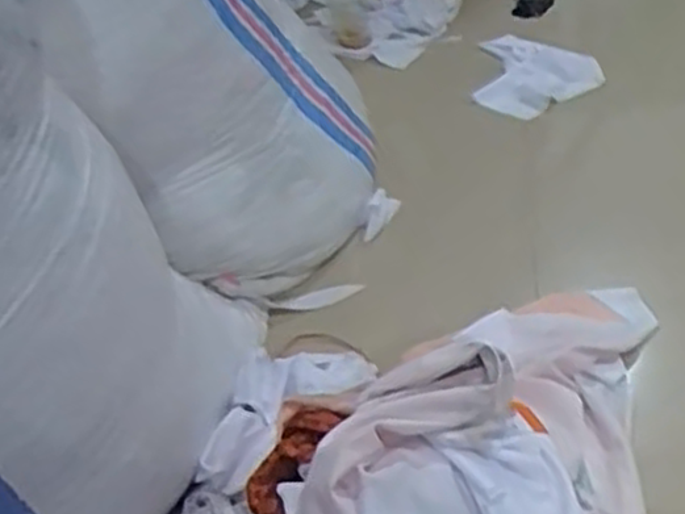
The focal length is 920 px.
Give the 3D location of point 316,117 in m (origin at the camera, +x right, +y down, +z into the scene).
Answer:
(-0.033, -0.177, 1.157)

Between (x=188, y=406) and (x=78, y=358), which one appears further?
(x=188, y=406)

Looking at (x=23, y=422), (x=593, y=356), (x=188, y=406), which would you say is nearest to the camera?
(x=23, y=422)

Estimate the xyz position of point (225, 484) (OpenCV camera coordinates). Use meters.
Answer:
(-0.105, 0.205, 0.856)

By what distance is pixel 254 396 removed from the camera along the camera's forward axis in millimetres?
939

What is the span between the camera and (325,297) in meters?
1.11

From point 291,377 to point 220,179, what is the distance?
9.20 inches

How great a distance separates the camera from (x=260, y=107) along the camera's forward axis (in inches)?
41.58

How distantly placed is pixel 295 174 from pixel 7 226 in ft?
1.64

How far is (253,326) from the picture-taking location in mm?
1045

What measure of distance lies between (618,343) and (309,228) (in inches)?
15.27

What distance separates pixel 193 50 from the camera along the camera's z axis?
0.96 meters

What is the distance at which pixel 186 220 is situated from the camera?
3.413ft

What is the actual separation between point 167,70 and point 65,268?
320 millimetres

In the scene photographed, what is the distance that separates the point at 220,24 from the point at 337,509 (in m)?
0.55

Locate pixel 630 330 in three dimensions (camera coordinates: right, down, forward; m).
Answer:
(0.312, 0.080, 0.978)

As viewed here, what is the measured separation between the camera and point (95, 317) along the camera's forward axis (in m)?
0.73

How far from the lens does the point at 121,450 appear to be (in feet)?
2.45

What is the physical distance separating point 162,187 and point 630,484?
1.886 feet

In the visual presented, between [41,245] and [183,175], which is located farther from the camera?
[183,175]

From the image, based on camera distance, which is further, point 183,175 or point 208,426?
point 183,175

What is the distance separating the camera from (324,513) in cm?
70.3

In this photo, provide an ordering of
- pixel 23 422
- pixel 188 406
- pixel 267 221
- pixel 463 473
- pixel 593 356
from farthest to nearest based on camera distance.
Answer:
pixel 267 221, pixel 593 356, pixel 188 406, pixel 463 473, pixel 23 422
